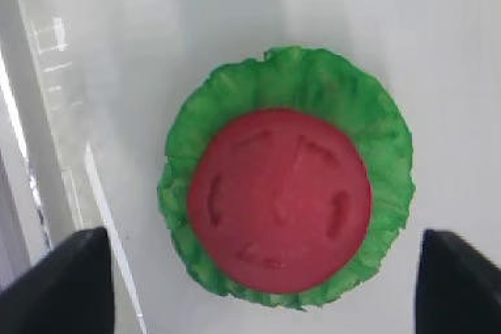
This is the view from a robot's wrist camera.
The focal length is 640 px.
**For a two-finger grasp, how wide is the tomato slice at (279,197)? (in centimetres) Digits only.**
8.1

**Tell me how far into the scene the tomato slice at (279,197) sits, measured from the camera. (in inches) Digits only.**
11.2

